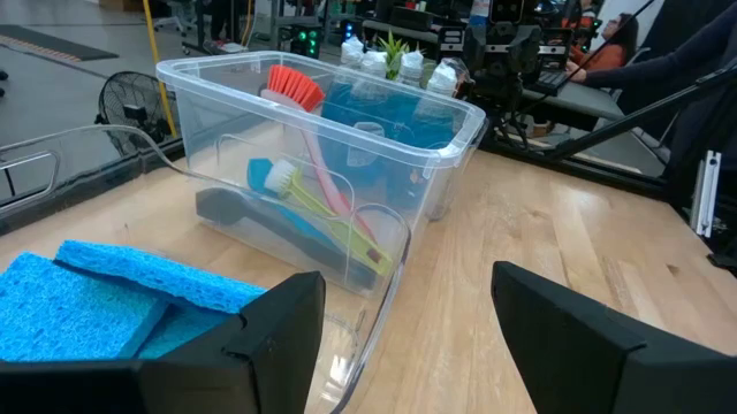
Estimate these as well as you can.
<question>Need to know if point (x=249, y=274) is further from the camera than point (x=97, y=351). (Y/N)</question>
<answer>Y</answer>
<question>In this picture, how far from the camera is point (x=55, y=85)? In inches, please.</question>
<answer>111.0</answer>
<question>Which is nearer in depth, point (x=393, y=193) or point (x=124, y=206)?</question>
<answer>point (x=393, y=193)</answer>
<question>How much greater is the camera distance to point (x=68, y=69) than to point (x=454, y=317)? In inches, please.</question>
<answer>111.4</answer>
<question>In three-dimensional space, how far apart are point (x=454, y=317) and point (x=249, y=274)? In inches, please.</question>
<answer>7.2</answer>
